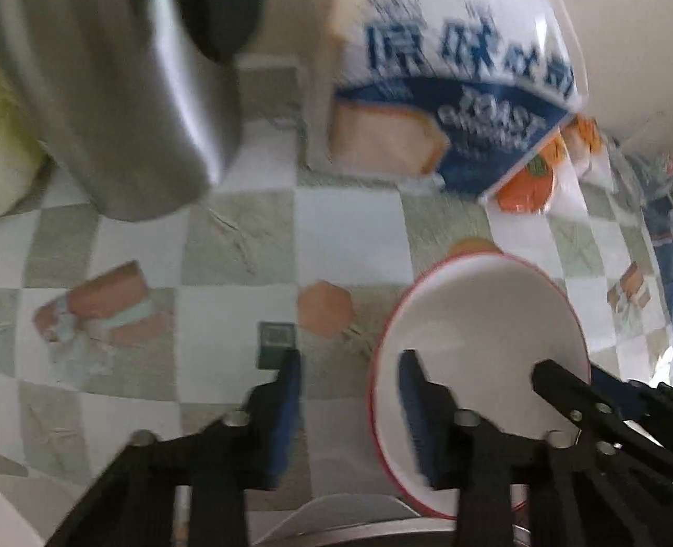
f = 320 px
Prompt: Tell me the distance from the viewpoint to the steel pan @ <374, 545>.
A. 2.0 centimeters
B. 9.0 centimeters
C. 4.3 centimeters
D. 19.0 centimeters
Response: B.

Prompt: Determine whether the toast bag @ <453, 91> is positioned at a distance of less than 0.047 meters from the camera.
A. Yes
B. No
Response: B.

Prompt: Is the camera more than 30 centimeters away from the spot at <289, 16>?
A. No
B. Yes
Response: A.

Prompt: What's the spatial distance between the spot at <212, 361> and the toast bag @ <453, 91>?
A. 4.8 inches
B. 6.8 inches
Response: B.

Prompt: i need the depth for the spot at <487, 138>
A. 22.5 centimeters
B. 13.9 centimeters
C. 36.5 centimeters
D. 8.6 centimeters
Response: B.

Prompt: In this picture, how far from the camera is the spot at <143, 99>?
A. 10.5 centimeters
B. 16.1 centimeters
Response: A.

